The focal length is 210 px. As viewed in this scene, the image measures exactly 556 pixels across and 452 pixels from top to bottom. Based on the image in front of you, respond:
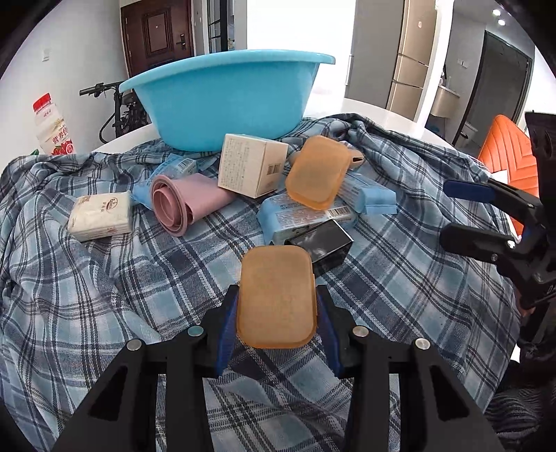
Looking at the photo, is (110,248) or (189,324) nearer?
(189,324)

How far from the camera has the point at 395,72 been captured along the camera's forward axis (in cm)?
106.2

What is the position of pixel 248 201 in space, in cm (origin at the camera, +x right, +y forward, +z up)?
(-2.9, 20.8, 3.3)

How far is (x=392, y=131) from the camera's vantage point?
10.30 inches

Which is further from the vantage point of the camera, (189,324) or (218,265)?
(218,265)

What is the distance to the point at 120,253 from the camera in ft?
0.513

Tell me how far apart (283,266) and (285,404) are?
7.9 cm

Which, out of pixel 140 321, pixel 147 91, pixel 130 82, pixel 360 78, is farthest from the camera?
pixel 360 78

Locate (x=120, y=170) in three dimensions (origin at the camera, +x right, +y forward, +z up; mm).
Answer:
(-221, 230, 91)

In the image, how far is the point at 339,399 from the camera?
3.95 inches

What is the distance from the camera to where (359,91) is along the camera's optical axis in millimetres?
1463

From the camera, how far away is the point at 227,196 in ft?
0.639

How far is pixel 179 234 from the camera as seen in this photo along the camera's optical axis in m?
0.175

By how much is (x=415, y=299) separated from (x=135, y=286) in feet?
0.765

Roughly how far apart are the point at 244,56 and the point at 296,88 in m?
0.092

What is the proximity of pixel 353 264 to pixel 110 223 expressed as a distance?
22.7 centimetres

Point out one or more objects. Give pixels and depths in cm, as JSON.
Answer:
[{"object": "white tissue pack", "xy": [101, 217], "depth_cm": 15.6}, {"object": "pink collapsible cup", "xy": [184, 203], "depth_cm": 15.9}, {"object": "cream carton", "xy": [252, 165], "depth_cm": 17.1}, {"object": "orange translucent case", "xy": [277, 296], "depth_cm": 10.9}, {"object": "plaid cloth", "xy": [104, 296], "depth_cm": 11.1}, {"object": "blue basin", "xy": [226, 101], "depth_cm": 17.6}]

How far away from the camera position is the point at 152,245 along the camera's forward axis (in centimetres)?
17.5
